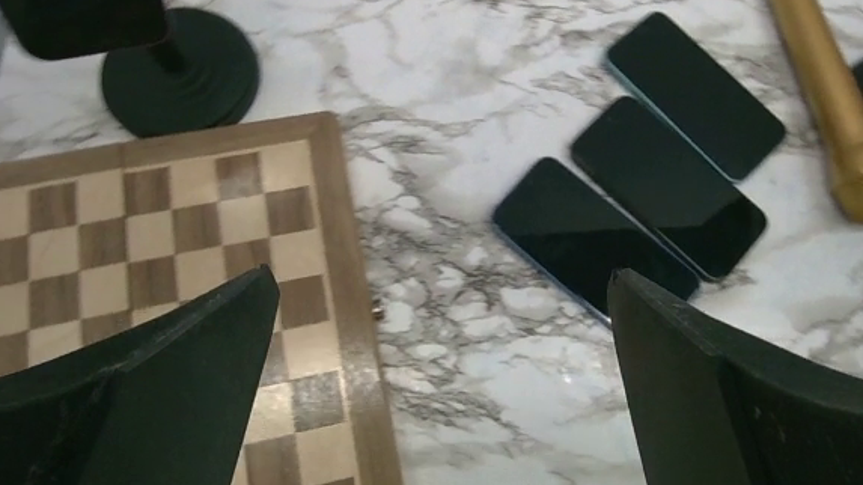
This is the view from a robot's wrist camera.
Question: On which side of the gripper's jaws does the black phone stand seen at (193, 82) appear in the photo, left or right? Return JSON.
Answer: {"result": "left"}

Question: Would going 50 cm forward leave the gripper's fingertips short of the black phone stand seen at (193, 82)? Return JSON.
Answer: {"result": false}

